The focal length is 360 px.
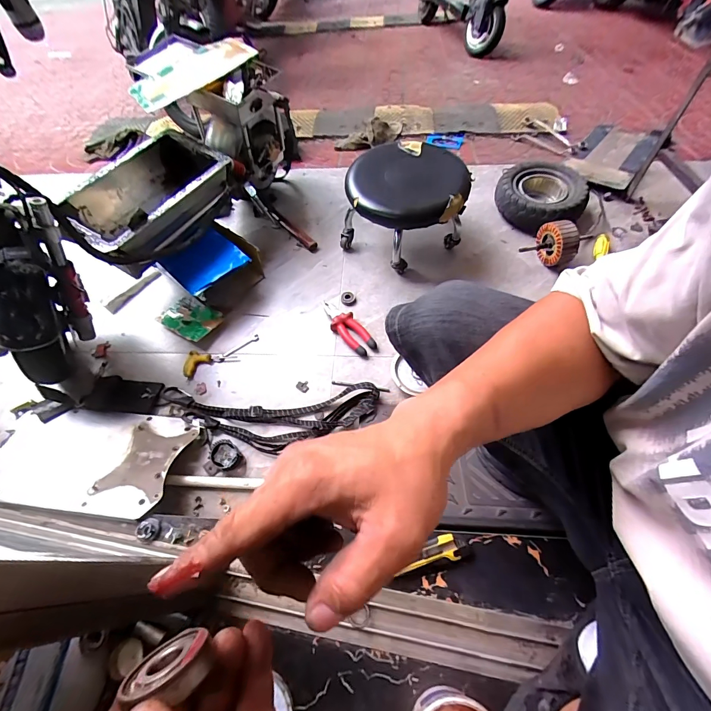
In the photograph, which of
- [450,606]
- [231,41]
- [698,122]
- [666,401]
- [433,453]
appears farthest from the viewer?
[698,122]

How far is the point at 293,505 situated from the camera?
0.186 meters

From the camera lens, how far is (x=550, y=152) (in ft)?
4.242

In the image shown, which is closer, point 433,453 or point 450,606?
point 433,453

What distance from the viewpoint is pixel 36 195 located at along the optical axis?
668 mm

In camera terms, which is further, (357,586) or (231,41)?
(231,41)

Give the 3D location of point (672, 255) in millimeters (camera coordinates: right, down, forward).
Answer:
(213, -67, 239)

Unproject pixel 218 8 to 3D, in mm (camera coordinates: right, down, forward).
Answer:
(-665, -1691, 1730)

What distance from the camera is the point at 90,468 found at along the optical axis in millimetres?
719

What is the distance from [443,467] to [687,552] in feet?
0.707

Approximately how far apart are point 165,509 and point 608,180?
1547 millimetres

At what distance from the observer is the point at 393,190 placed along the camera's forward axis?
3.152 feet

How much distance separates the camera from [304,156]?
1.382m

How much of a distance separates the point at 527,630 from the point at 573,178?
46.77 inches

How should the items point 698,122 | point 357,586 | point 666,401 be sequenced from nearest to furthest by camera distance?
point 357,586
point 666,401
point 698,122

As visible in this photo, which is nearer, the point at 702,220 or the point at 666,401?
the point at 702,220

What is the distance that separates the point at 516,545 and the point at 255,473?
1.664ft

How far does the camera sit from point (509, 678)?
50.3cm

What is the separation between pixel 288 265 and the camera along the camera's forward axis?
1.064 metres

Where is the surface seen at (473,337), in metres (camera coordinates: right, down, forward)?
(0.131, -0.019, 0.393)

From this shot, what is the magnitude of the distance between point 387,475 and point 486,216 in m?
1.111

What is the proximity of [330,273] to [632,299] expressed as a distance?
84.1cm

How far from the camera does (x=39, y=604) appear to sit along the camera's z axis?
271 millimetres
